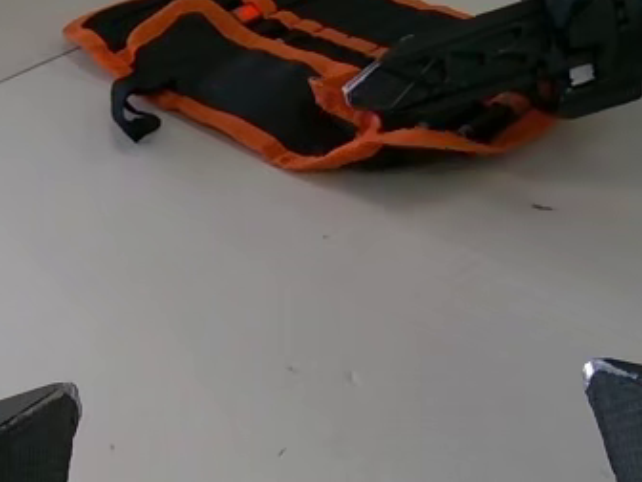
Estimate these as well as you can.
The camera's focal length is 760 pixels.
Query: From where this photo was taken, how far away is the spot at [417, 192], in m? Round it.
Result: 0.29 m
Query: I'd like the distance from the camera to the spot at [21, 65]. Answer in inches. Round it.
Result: 13 in
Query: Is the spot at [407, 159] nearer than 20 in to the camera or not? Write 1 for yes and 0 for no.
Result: 1
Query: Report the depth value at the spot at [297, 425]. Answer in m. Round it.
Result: 0.20 m
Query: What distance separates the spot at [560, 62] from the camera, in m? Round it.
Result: 0.27 m
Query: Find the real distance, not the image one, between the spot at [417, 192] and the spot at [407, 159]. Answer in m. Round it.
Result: 0.02 m
